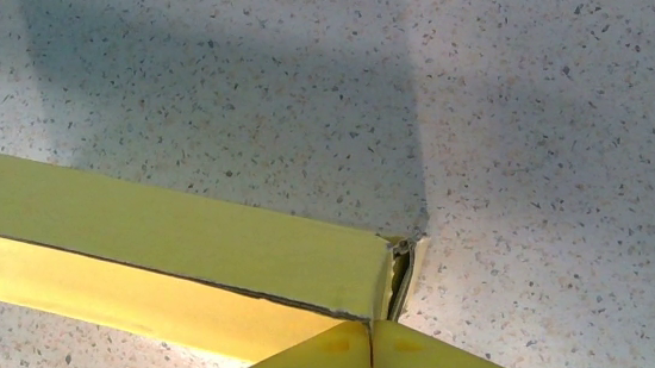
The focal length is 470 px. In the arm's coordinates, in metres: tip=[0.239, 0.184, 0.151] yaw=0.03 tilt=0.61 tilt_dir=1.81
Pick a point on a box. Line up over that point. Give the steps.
Box: pixel (162, 229)
Going straight down, the gripper lands at: (413, 280)
Gap right in the picture: about -0.048 m
Gap up in the picture: about 0.024 m
Picture right, in the arm's axes = (cos(yaw), sin(yaw)) = (cos(0.03), sin(0.03)) = (1.000, 0.030)
Picture up, in the arm's axes = (-sin(yaw), cos(yaw)) = (-0.030, 1.000)
Move = gap right * picture right + gap up * picture up = -0.048 * (1.000, 0.030) + 0.024 * (-0.030, 1.000) = (-0.049, 0.023) m
Target = tip + move = (0.239, 0.184) + (-0.049, 0.023) = (0.190, 0.207) m
Distance to move = sqrt((-0.049)^2 + 0.023^2) = 0.054 m
Lined up already (within 0.02 m)? 0.054 >= 0.02, so no
